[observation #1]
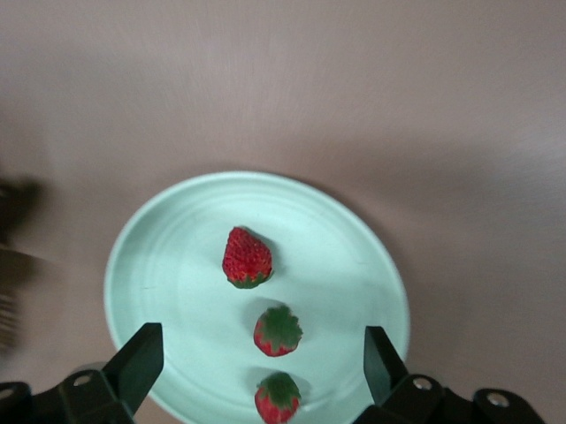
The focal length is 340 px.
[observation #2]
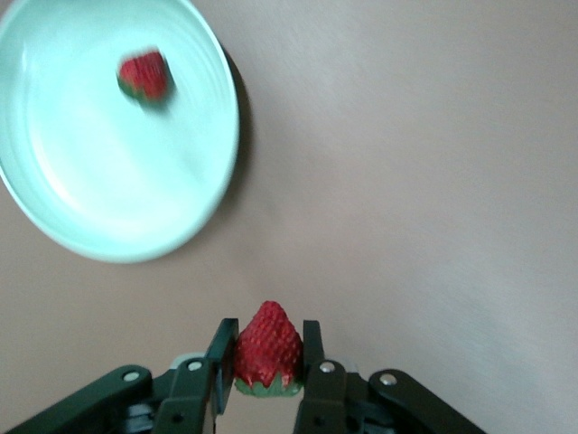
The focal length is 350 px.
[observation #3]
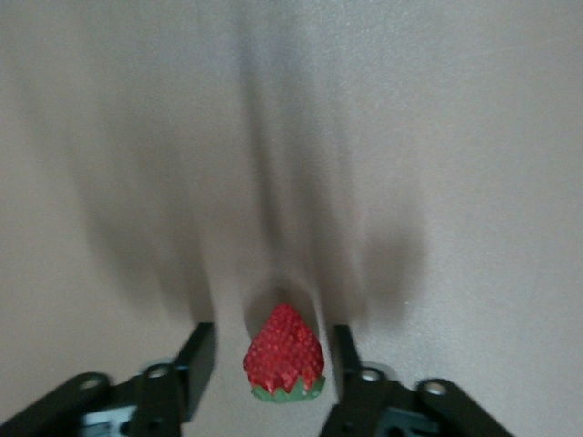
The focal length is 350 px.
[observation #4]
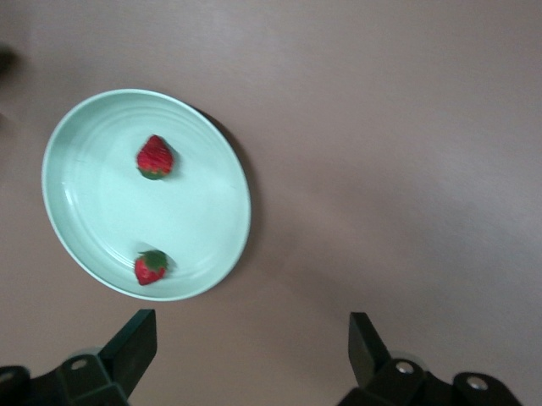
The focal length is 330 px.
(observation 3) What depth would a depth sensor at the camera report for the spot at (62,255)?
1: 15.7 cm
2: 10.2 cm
1
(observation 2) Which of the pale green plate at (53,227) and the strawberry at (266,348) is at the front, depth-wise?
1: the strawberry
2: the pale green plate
1
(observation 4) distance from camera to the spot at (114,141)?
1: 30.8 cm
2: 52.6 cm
1
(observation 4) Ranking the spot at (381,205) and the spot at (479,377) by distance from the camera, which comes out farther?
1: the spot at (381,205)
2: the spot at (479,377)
1
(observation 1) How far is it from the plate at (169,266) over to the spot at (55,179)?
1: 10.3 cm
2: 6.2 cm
1
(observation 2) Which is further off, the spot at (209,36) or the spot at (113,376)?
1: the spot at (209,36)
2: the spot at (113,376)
1
